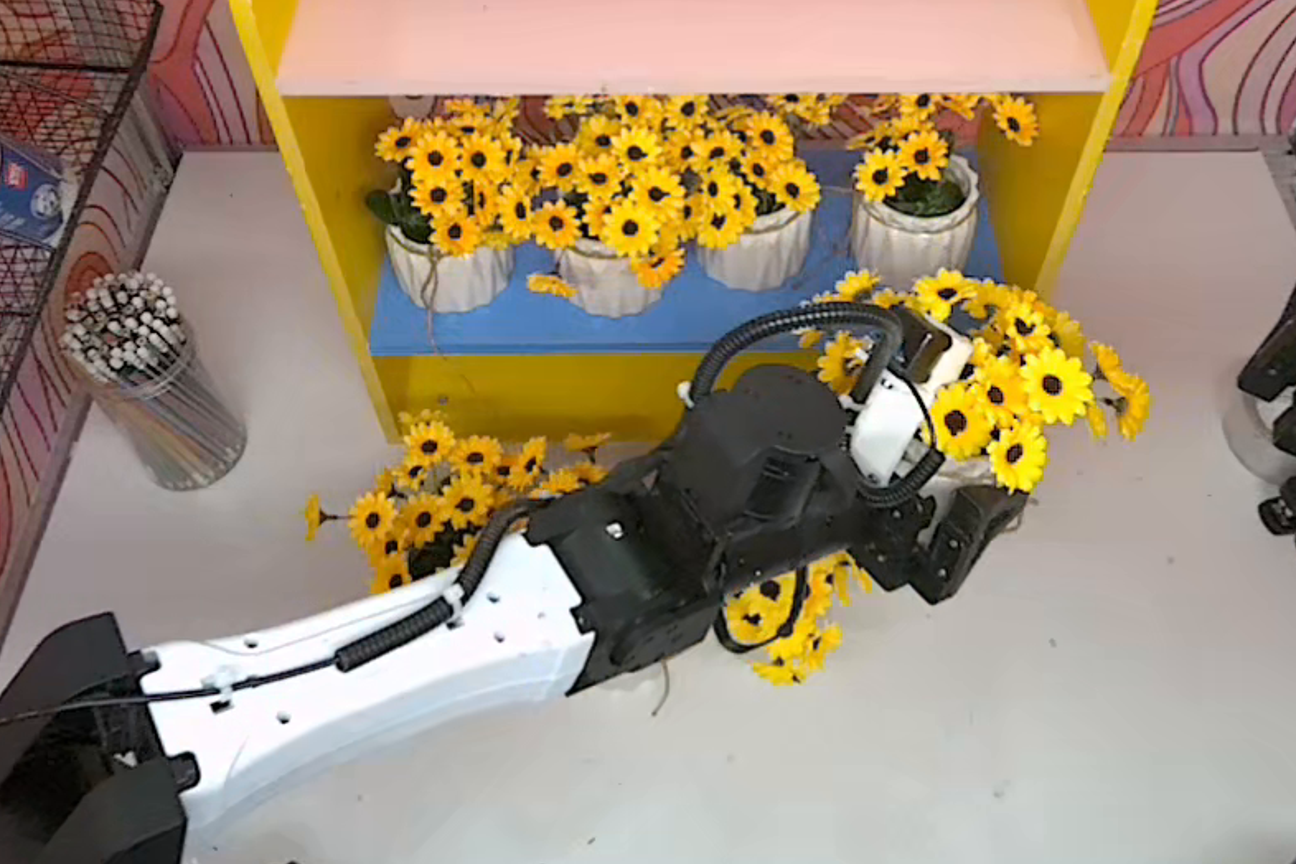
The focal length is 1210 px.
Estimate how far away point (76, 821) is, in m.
0.411
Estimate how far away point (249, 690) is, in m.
0.452
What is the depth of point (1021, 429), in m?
0.607
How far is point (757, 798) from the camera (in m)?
0.831
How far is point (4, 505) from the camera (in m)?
0.992
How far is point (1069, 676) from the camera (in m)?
0.909
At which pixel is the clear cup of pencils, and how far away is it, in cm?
(129, 338), 84.9 cm
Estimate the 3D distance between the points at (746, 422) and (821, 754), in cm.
40.7
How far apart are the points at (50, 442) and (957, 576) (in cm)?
80.7
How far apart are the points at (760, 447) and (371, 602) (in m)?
0.179
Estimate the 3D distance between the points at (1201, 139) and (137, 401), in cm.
104.4
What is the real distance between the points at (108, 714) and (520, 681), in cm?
16.0
